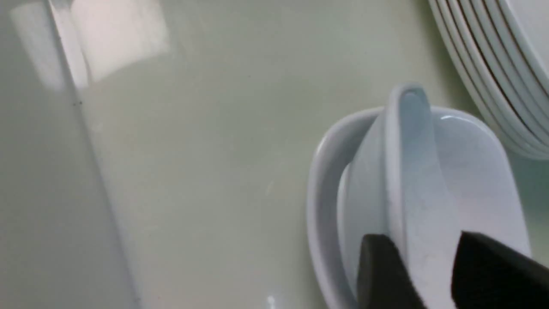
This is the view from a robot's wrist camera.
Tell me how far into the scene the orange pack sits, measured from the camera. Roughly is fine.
not found
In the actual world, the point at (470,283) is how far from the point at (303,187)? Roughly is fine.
~5 inches
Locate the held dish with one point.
(506,64)
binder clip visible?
no
